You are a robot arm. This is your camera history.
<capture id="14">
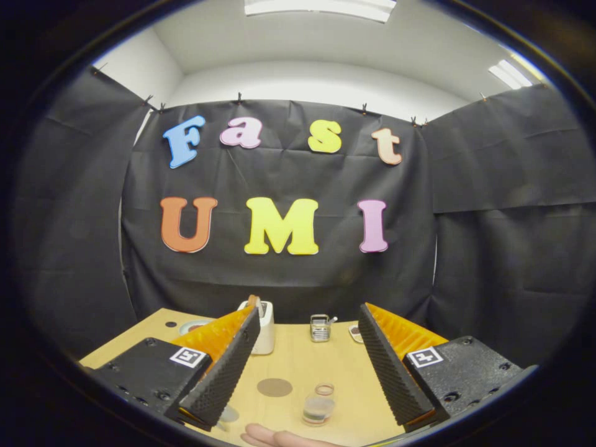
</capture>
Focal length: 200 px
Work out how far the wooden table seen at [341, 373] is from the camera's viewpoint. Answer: 41.9 cm.
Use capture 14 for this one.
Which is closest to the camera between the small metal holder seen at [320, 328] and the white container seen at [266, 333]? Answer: The white container.
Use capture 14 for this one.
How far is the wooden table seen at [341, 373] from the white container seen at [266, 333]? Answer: 26.9 cm.
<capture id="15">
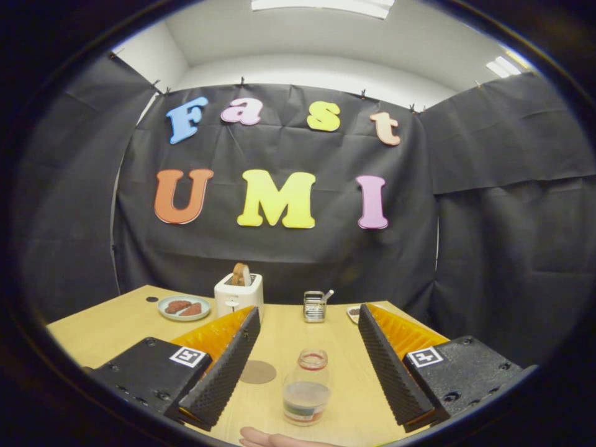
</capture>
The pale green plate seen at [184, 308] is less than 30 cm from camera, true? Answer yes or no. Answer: No.
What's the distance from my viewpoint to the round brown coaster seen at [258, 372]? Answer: 30.2 cm.
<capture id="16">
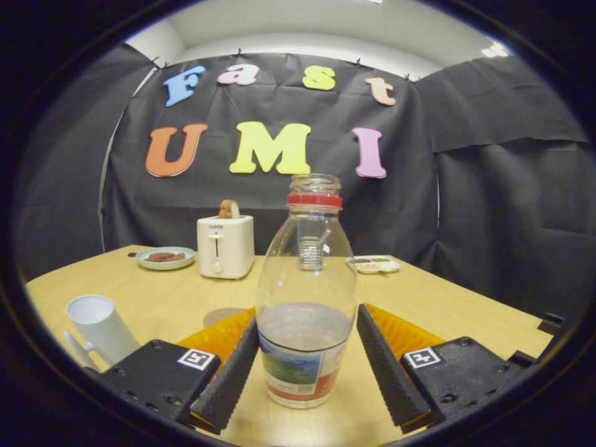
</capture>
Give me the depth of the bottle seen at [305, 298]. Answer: 10.1 cm.
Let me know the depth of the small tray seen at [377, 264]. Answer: 57.2 cm.
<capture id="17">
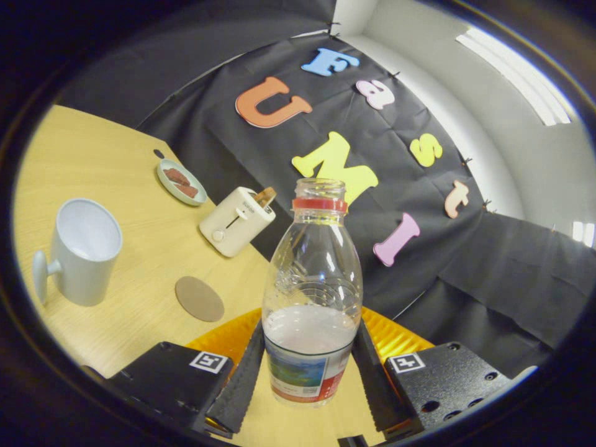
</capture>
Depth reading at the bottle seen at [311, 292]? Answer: 9.6 cm.
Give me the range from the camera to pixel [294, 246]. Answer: 10.6 cm.
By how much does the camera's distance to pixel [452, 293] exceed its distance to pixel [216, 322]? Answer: 51.8 cm.
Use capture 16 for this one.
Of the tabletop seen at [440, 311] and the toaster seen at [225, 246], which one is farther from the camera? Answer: The toaster.
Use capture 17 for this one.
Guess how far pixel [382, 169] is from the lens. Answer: 88.0 cm.
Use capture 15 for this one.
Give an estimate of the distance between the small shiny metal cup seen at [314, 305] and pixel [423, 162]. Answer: 107.7 cm.
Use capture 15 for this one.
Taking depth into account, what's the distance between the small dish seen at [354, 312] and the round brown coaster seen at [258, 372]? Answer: 43.7 cm.
